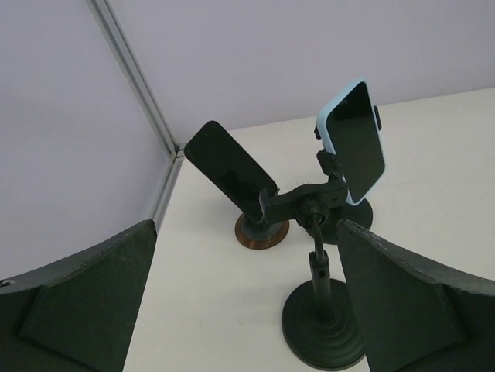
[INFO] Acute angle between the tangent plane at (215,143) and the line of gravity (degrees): 33
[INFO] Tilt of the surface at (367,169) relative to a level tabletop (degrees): 84
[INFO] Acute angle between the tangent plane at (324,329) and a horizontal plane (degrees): 6
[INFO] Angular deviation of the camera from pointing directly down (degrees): 49
